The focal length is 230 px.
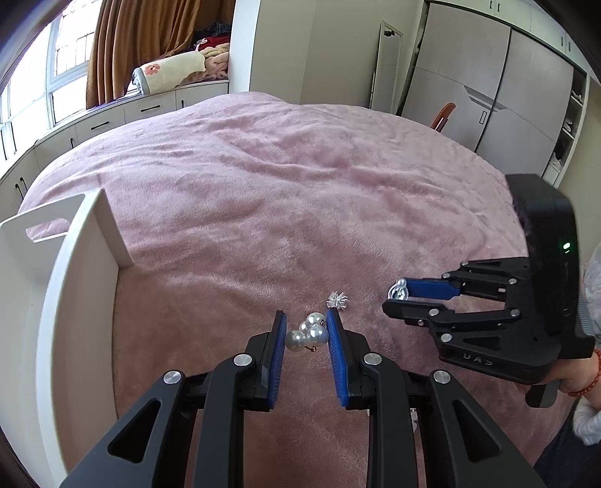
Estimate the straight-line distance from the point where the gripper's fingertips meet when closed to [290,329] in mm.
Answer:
64

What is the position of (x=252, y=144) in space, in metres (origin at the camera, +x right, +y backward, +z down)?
(-0.094, -0.389, -0.215)

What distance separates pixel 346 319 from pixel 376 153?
0.982ft

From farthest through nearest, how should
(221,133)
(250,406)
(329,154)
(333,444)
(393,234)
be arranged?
(221,133) → (329,154) → (393,234) → (333,444) → (250,406)

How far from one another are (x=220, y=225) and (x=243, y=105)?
421 millimetres

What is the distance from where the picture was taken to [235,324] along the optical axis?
0.598 ft

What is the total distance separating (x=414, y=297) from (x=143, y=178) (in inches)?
15.68

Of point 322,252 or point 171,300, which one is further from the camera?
point 322,252

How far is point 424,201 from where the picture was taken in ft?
0.998

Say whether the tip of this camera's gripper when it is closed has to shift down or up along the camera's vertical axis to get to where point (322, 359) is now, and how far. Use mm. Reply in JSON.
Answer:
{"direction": "down", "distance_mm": 47}

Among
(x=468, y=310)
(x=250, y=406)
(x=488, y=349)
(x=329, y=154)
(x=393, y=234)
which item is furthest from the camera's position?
(x=329, y=154)

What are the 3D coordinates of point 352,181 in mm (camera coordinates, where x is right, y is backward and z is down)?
(77, -338, -120)

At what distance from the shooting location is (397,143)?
61.6 centimetres

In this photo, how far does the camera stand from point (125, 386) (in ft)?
0.410

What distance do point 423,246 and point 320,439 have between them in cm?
24.6

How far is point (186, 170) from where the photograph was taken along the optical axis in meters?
0.315

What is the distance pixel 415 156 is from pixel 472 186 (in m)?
0.231

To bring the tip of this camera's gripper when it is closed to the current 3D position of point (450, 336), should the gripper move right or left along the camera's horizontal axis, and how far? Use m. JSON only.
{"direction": "right", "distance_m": 0.090}

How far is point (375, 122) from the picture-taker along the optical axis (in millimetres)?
760

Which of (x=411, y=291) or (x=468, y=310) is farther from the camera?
(x=468, y=310)

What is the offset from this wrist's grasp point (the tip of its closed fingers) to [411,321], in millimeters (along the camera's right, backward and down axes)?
(82, -26, 13)

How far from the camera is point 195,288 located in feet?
0.646

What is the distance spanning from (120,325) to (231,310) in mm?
112

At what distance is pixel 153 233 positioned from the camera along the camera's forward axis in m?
0.228

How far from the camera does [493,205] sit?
0.482 meters

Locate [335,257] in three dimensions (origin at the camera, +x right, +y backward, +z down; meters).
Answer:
(0.034, -0.246, -0.002)
